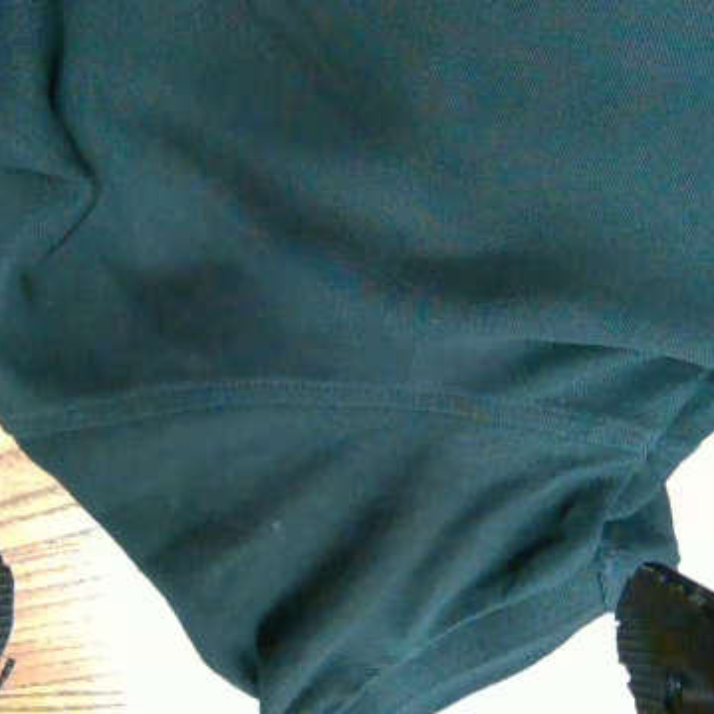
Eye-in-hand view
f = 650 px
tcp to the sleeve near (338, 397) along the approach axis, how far 0.09 metres.
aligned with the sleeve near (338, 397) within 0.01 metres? No.
